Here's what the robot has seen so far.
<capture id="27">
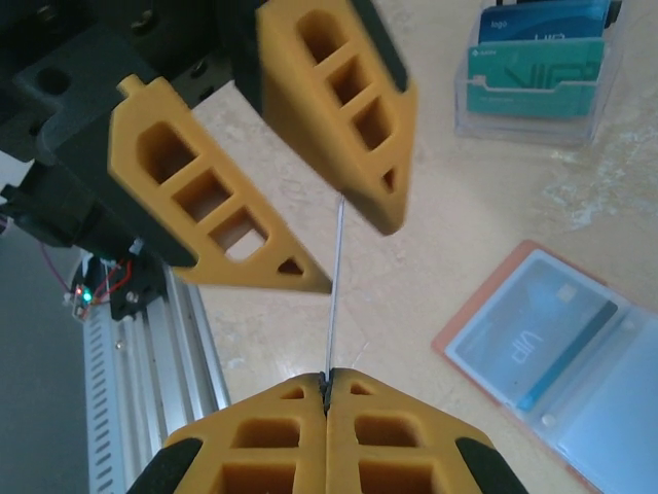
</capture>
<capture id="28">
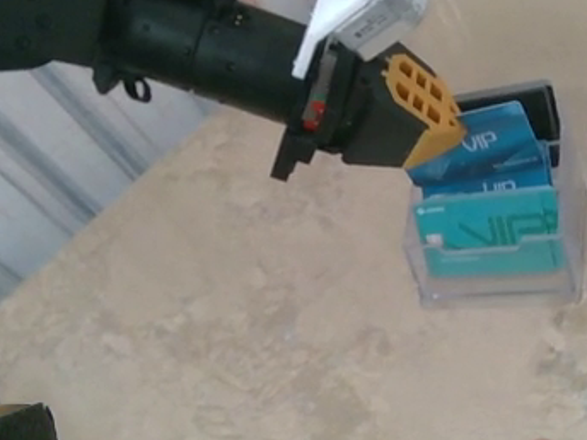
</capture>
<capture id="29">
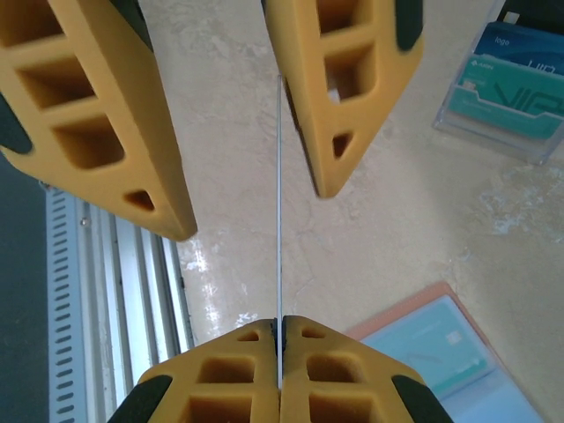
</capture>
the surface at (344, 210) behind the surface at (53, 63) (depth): 28 cm
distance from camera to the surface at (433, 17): 41 cm
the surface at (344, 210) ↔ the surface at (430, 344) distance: 14 cm
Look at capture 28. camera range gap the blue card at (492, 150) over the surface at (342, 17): 12 cm
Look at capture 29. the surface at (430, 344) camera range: 28 cm
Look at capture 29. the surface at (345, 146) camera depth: 8 cm
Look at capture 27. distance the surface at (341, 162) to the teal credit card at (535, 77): 28 cm
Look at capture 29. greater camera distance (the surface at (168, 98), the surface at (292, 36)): the surface at (168, 98)
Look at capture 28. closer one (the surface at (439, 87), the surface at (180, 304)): the surface at (439, 87)
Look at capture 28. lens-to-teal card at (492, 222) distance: 42 cm
